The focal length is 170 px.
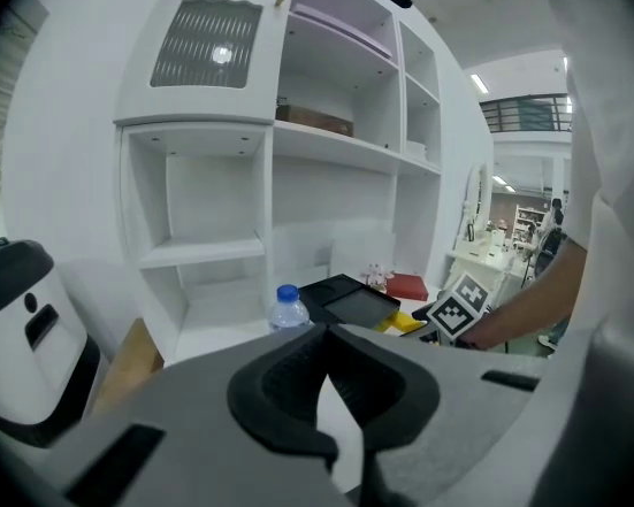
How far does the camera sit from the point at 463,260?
1124mm

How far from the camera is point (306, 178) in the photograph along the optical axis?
637 millimetres

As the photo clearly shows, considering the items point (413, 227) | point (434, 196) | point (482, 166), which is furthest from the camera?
point (482, 166)

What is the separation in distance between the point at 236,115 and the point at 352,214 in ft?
2.06

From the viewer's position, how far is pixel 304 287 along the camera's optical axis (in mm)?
562

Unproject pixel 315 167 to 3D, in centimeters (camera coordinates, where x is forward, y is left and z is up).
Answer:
(63.6, 0.7, 34.1)

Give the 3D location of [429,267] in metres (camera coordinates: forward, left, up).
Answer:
(0.747, -0.546, -0.074)

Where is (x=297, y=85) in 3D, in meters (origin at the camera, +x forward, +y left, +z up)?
(0.459, 0.079, 0.594)

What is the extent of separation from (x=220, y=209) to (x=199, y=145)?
24.3 centimetres

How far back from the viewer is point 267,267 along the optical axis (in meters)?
0.37

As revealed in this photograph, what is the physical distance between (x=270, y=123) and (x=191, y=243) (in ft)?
1.08

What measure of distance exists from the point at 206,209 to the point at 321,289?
18.26 inches

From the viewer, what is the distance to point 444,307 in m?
0.23

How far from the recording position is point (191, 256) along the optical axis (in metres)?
0.29

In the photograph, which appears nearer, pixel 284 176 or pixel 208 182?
pixel 208 182

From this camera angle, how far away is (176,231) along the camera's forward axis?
1.623 feet

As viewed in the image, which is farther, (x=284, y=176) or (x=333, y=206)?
(x=333, y=206)

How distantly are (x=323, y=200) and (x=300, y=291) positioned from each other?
0.38 metres

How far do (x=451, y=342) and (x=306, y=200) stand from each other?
2.060ft

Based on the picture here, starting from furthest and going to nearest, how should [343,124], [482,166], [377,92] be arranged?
[482,166] > [377,92] > [343,124]

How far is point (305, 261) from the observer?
75.1 cm

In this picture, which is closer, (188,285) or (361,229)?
(188,285)

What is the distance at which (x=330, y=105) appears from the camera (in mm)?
535
